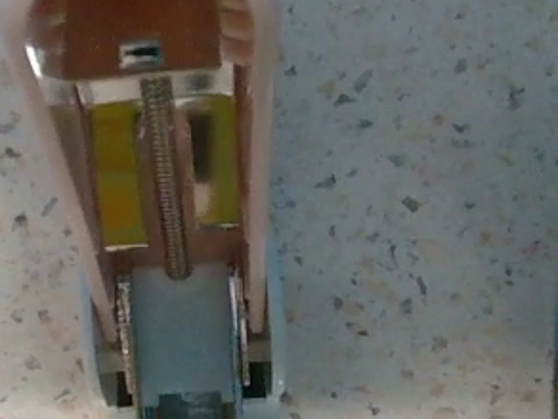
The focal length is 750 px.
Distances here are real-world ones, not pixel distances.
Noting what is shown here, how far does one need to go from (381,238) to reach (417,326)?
0.052ft

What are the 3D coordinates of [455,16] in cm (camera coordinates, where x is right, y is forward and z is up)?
(2.7, 12.3, 3.0)

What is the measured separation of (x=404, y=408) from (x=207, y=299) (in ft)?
0.154

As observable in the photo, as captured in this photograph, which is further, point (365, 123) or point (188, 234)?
point (365, 123)

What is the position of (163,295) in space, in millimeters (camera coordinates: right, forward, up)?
(-15, 97, -11)

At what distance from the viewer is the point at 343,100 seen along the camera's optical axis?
122 mm

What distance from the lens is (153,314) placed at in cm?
9.7

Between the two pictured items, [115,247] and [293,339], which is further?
[293,339]

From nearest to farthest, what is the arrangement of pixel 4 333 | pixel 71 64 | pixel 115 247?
1. pixel 71 64
2. pixel 115 247
3. pixel 4 333

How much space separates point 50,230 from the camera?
0.389ft

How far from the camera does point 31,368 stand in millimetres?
120

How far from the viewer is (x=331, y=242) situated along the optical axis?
0.405 feet

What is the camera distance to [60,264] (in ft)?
0.390

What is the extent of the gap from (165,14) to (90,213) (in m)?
0.028

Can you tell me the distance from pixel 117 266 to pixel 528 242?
0.226ft

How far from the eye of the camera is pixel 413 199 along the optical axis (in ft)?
0.408

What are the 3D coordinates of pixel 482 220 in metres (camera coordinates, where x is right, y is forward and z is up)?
(0.032, 0.126, -0.002)

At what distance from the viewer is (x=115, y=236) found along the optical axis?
0.088 metres

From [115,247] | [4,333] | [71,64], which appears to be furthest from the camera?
[4,333]

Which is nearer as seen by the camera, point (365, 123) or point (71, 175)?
point (71, 175)

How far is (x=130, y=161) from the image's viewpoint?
0.264 ft

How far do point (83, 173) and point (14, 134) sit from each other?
48mm
